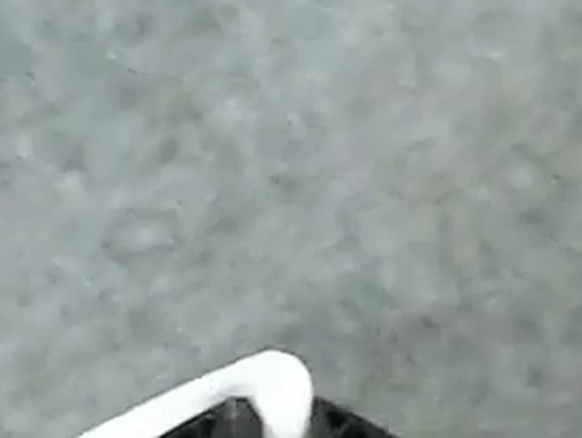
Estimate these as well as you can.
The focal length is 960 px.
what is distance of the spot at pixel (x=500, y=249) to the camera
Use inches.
7.1 inches.
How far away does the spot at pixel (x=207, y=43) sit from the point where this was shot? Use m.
0.164 meters.
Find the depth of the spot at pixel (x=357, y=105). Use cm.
17.1 centimeters.
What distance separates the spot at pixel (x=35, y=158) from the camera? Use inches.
6.2 inches.
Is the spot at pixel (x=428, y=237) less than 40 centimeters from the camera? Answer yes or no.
Yes.
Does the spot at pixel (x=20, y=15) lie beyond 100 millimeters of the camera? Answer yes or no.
Yes.
